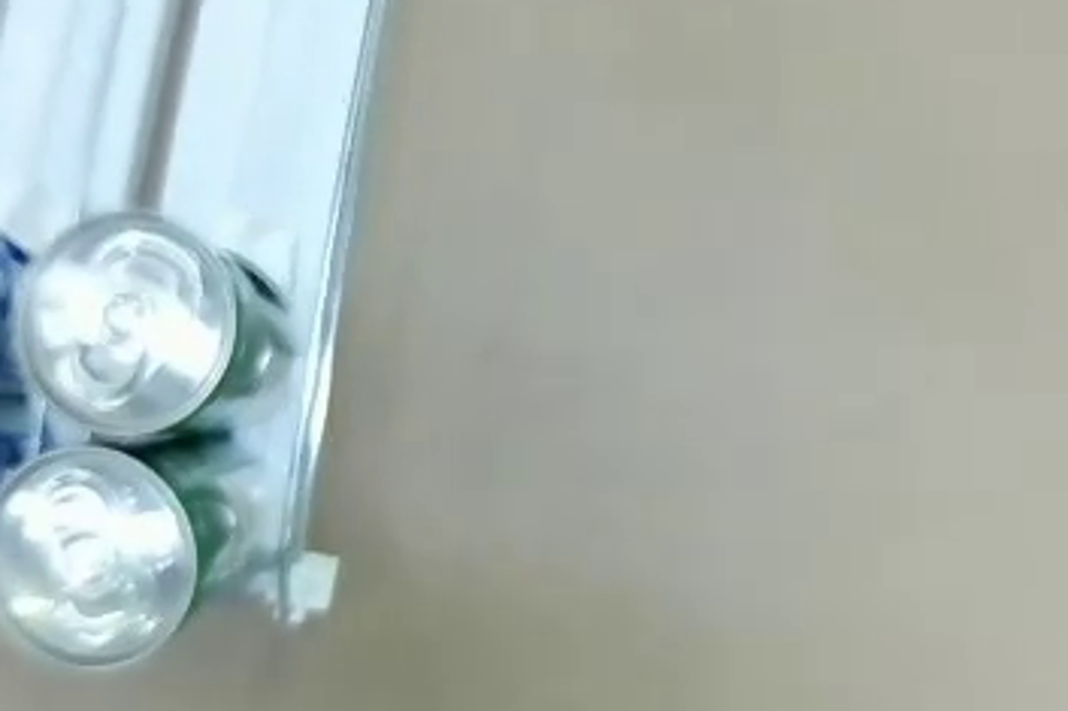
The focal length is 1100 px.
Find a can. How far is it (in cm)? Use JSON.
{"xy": [155, 334], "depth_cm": 23.9}
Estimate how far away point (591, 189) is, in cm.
37.7
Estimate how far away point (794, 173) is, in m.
0.375
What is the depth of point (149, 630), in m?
0.241
